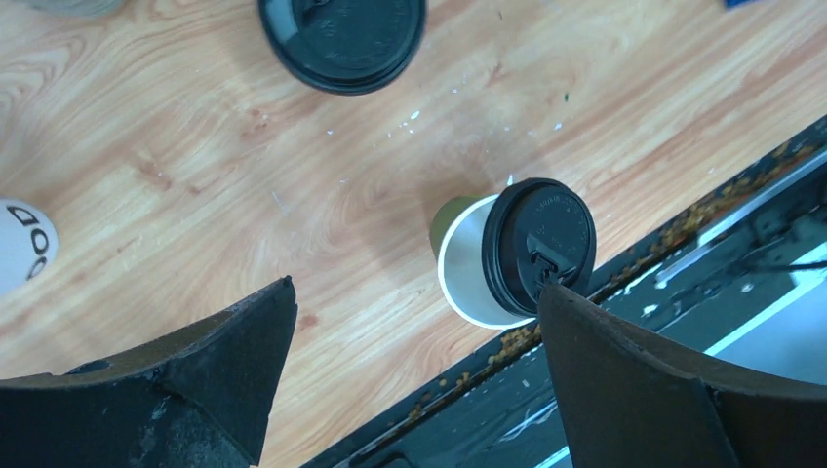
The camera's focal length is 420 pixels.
hand lateral shift for the white cup located at (26, 228) = 27.3 centimeters to the left
the white cup located at (26, 228) depth along approach from fingertips = 10.6 centimeters
